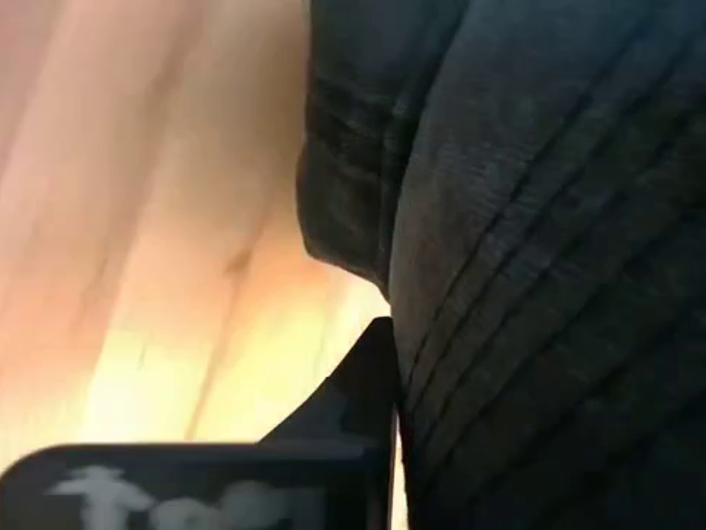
What's the as-the-crow-flies distance from the surface at [458, 301] to the surface at [699, 299]? Give it in centimeters. Just the number.
Answer:
3.2
What distance separates the surface at [572, 117] from the camera? Give it in centimeters. Just the number.
Answer:
5.9
For this image, is the surface at [21, 75] less than 30 cm away from the camera? True or false?
Answer:
true
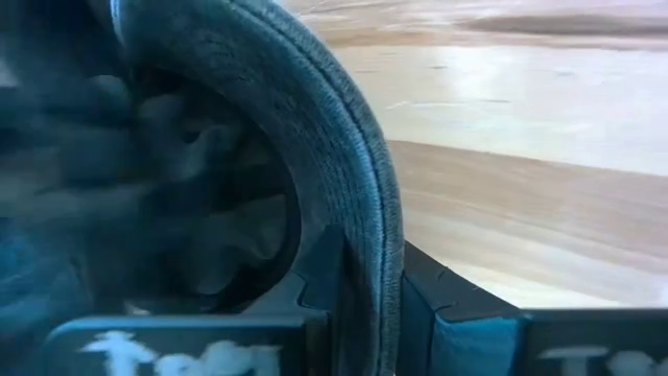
What's the as-the-crow-flies distance from the surface at [70, 61] to the surface at [253, 222]? Give it in centimeters. Just the number.
Answer:
9.7
What distance separates the surface at [225, 83] from the camera? Give it in centimeters. Just the number.
Answer:
12.0
For this image, is the surface at [555, 221] less than 5 cm away from the camera? True or false?
Answer:
false
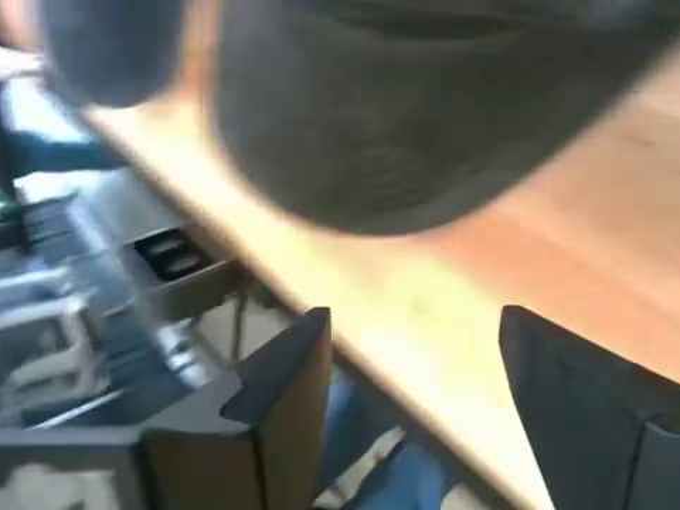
What's the as-the-crow-flies distance from the surface at [489, 264] to the surface at [621, 269]? Give it in centimeters. Just the number.
Answer:
4.1
What distance separates the surface at [489, 264] from the camera? Give it in centimeters. Just the number.
Answer:
15.0
For this image, is the surface at [211, 217] less than 39 cm away from the camera? True or false?
Answer:
true
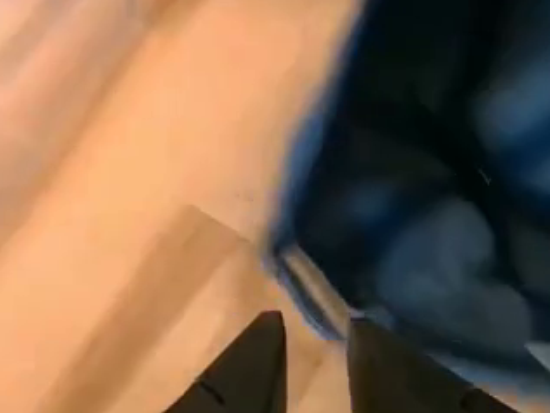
What's the as-the-crow-flies distance from the surface at [394, 21] to the surface at [127, 85]? Give it in centimeters. Just the number.
Answer:
13.8
What distance separates the surface at [394, 21] from the camera? Give it in centimeters. Just the number.
Answer:
29.3
For this image, is the surface at [52, 403] less than 9.8 cm away from the camera? True or false?
Answer:
false
